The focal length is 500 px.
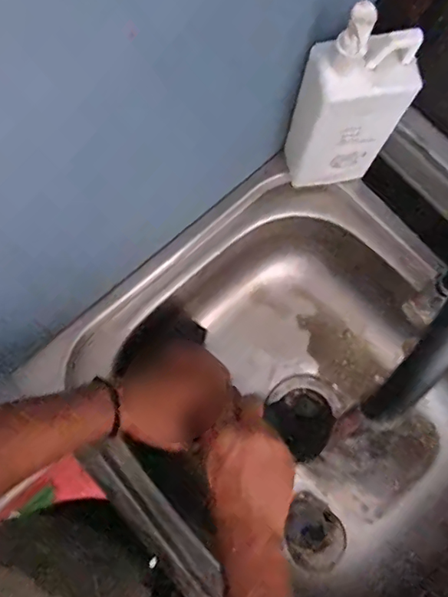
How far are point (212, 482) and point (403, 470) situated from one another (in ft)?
1.193

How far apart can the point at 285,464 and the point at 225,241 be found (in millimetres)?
291

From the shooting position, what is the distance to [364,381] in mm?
700

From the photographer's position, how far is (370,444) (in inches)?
26.72

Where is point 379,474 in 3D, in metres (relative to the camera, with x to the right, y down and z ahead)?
(0.210, 0.238, 0.673)

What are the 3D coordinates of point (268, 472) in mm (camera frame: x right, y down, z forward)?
(37, 144, 412)

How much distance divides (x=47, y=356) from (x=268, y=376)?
30.2cm

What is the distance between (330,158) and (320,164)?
1.4 cm

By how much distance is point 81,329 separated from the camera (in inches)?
22.90

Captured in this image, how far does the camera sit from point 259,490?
1.337 feet

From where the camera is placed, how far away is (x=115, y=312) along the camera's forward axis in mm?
591

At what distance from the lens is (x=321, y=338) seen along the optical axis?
2.355 ft

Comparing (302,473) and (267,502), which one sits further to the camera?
(302,473)

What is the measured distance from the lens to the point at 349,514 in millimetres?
663

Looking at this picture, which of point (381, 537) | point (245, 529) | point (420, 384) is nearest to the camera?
point (420, 384)

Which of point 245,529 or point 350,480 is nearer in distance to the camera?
point 245,529

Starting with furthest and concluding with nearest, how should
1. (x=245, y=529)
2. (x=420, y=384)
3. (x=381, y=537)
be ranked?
(x=381, y=537) > (x=245, y=529) > (x=420, y=384)

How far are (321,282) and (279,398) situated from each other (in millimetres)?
175

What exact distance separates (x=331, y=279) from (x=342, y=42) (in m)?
0.359

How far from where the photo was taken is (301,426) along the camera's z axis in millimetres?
686

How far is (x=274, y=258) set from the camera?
700mm

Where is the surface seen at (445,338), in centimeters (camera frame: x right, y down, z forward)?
(11.4, 2.1, 25.7)
